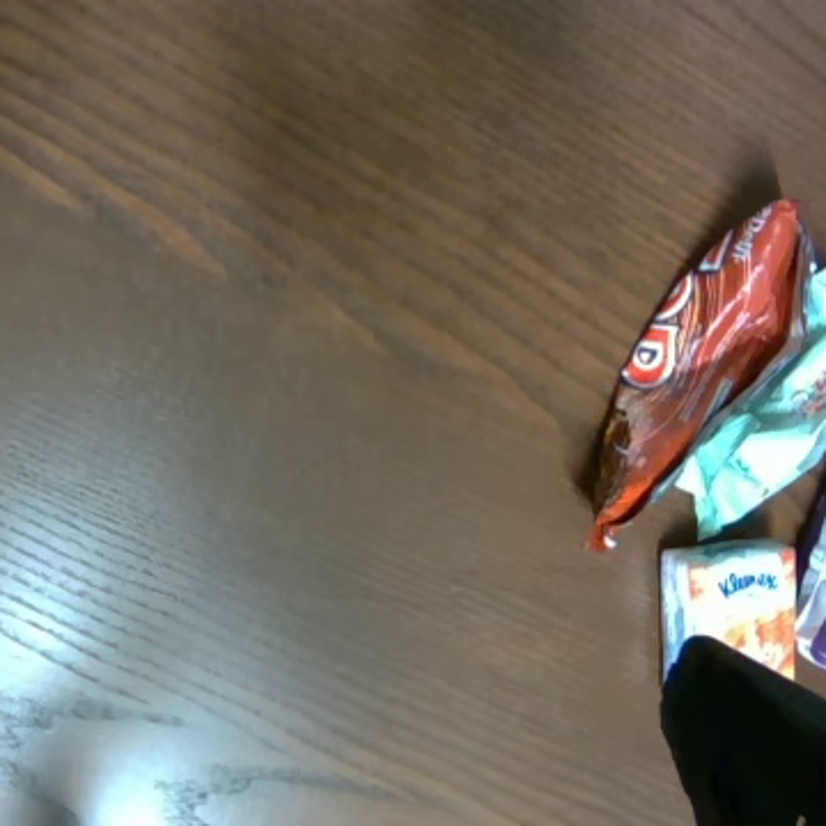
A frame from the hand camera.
Question: The green packet left of the gripper? Write 1 for yes and 0 for no.
Answer: 0

Question: how far ahead of the gripper tips is the green packet along its axis
(Unit: m)
Answer: 0.196m

